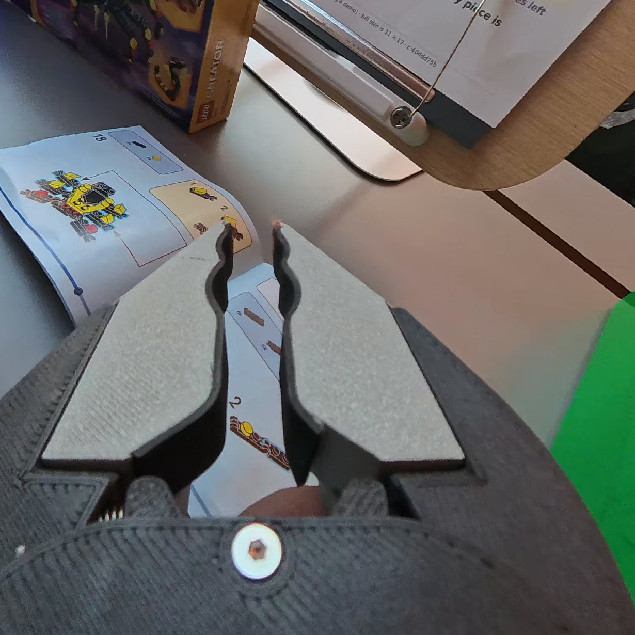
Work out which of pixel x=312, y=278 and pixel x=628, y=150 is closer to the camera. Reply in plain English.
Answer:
Looks like pixel x=312, y=278.
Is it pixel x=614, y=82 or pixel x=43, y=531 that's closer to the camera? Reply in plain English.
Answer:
Pixel x=43, y=531 is in front.
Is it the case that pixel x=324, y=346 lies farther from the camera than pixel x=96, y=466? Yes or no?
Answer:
Yes
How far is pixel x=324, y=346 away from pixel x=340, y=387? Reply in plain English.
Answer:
I'd say 1.1 cm.
